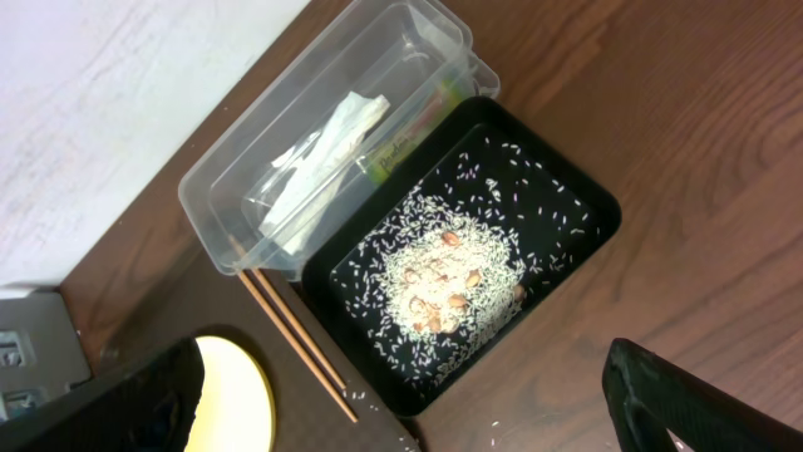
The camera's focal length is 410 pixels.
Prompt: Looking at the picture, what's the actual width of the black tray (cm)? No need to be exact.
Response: 19 centimeters

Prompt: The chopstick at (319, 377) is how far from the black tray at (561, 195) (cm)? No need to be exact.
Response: 31 centimeters

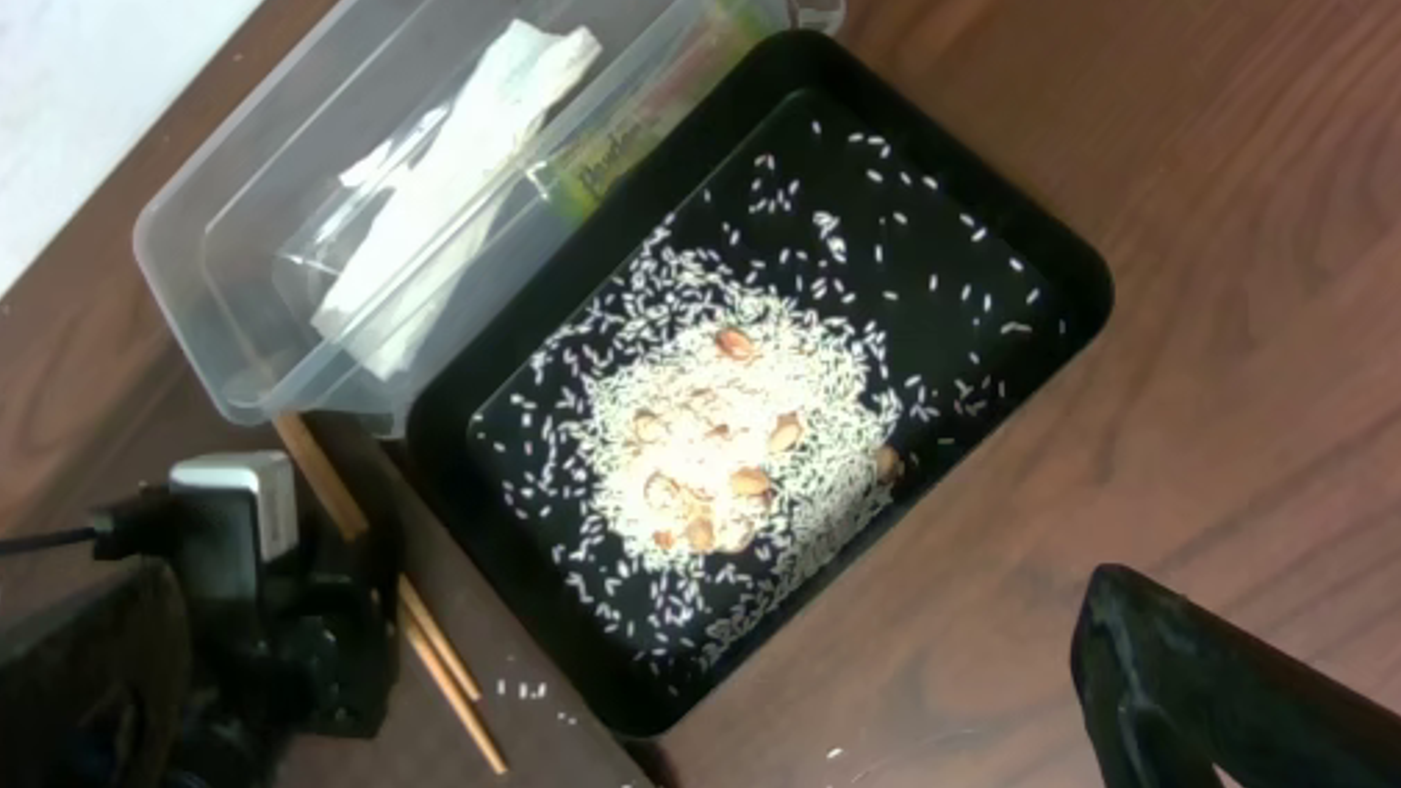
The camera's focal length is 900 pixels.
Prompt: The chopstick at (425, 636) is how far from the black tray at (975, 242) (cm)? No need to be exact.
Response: 32 centimeters

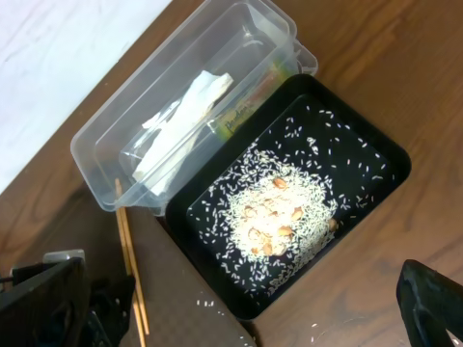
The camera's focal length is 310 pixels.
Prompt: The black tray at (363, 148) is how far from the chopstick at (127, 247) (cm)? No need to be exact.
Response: 37 centimeters

